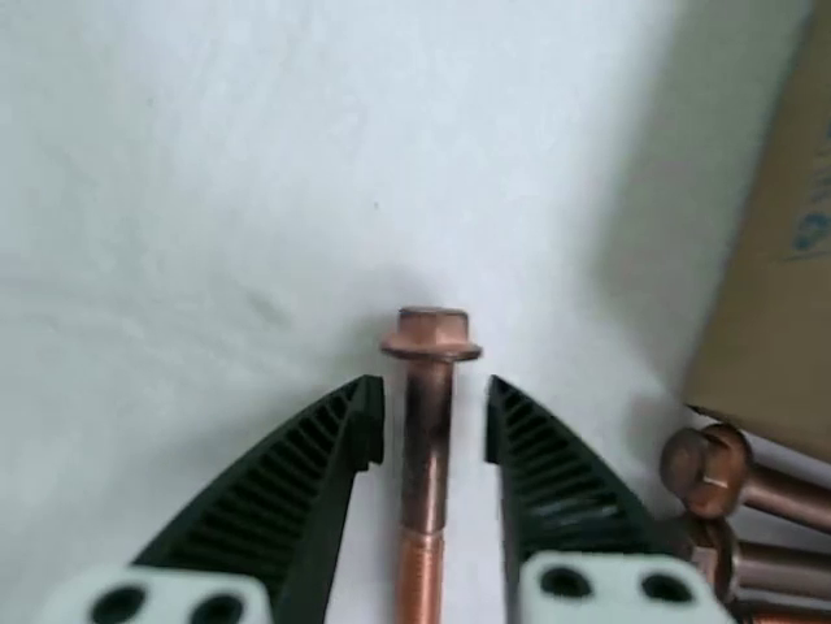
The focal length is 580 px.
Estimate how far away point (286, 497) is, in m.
0.094
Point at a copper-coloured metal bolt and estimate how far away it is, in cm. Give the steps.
Location: (708, 468)
Edges: (662, 464), (809, 482)
Size in the image = √((809 − 662)² + (482 − 464)²) = 148 px
Real size ≈ 3.1 cm
Distance = focal length × real size / size in the image = 580 × 3.1 / 148 = 12.1 cm
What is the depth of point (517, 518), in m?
0.087
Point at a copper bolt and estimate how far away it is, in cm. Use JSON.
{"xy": [431, 337], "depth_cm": 11.1}
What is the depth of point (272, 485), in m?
0.096
